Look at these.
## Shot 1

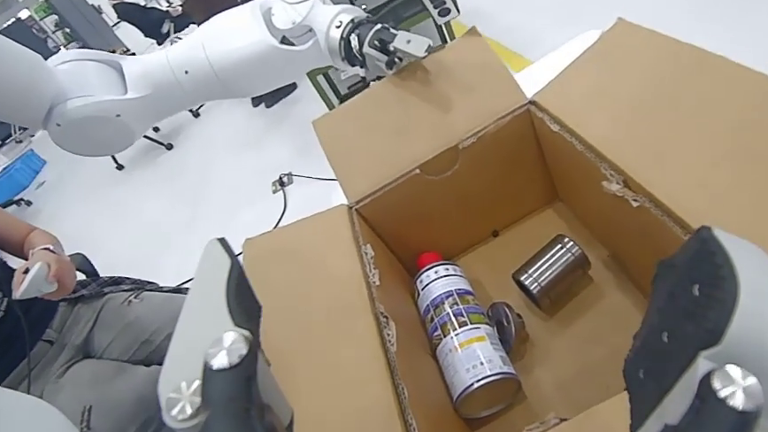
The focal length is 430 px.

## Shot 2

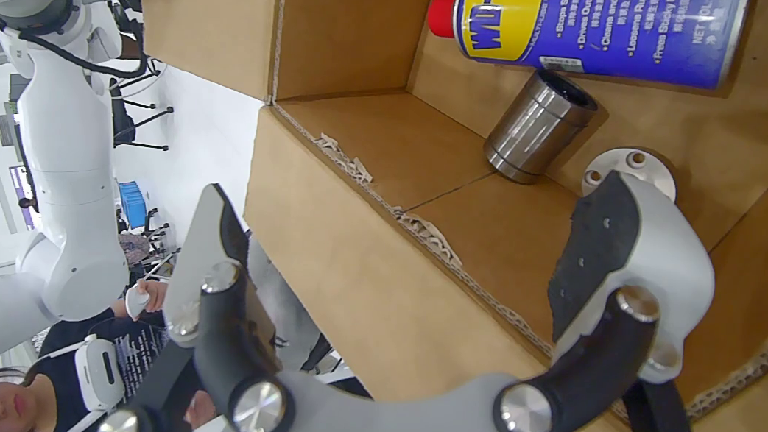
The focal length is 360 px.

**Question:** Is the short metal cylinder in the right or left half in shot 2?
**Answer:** right

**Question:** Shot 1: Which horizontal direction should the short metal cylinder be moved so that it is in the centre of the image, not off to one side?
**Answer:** left

